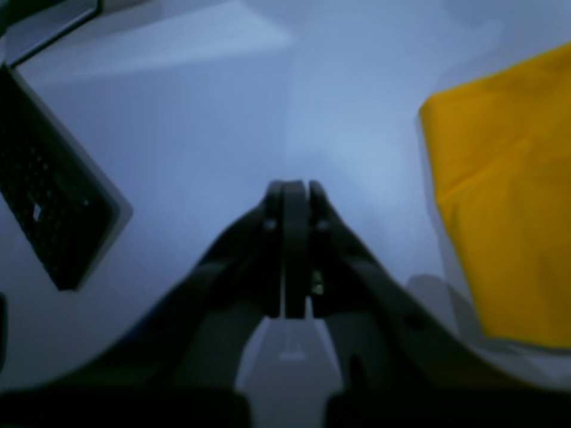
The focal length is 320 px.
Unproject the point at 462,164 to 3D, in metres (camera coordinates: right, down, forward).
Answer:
(0.113, -0.031, 0.203)

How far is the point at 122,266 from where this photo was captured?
1.152ft

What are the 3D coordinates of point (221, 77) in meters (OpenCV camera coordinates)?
(-0.063, -0.135, 0.323)

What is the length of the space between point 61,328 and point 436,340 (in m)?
0.462

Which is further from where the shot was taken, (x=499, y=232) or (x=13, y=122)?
(x=13, y=122)

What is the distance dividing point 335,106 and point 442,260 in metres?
0.144

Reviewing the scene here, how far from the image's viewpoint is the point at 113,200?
1.221 ft

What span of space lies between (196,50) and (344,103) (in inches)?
7.29

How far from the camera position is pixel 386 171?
0.774 ft

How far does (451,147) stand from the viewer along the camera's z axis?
20.5 centimetres

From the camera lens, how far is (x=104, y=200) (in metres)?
0.371

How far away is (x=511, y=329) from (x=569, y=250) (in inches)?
2.07

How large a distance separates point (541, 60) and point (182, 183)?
11.67 inches

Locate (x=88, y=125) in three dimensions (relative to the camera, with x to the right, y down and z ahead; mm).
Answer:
(-252, -114, 418)

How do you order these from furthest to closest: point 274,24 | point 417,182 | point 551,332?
point 274,24 > point 417,182 > point 551,332

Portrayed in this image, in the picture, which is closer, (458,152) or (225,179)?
(458,152)

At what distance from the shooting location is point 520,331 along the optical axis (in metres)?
0.176

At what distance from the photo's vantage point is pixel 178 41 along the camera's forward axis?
361 millimetres

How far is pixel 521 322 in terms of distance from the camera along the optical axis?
0.176 m

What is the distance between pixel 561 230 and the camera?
171mm

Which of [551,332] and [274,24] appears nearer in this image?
[551,332]

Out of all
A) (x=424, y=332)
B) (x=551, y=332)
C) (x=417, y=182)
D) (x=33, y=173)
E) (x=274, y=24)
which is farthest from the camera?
(x=33, y=173)

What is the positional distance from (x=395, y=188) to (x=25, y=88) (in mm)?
597
